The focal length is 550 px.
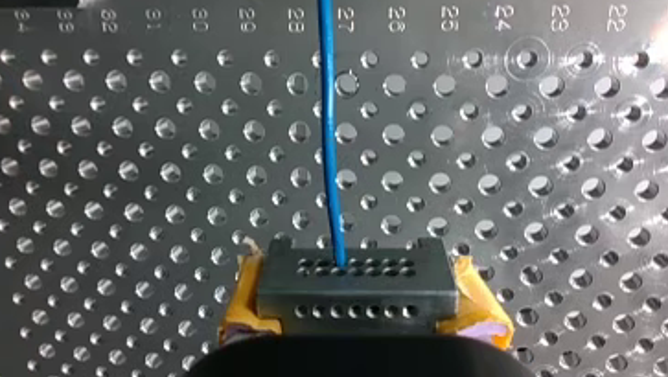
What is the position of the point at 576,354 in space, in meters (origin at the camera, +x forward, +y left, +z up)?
(0.244, -0.108, -0.074)

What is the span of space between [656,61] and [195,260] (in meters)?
0.209

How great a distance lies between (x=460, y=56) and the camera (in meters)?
0.215

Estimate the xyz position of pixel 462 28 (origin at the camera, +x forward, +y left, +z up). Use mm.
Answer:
(212, -49, 61)

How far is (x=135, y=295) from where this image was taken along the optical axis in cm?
27.5

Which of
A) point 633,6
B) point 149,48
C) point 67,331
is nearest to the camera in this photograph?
point 633,6

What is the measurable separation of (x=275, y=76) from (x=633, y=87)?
0.457 ft

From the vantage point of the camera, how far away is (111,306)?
0.279 metres

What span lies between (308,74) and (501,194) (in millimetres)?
94

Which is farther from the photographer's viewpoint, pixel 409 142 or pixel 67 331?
pixel 67 331

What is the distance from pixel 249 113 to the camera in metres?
0.237

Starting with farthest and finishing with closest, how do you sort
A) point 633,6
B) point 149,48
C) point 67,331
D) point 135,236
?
point 67,331, point 135,236, point 149,48, point 633,6

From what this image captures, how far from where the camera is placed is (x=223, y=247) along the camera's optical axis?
258 millimetres

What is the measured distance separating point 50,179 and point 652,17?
0.262m

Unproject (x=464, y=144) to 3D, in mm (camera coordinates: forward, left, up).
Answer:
(225, -53, 18)

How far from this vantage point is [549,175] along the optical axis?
0.223 m

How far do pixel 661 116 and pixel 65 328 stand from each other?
291 mm

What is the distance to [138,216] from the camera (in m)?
0.262

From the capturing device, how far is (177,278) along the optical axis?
268mm

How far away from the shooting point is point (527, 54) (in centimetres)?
21.2

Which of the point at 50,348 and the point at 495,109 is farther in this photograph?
the point at 50,348

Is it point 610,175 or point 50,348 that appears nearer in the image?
point 610,175

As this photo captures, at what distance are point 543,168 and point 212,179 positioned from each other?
0.466 ft
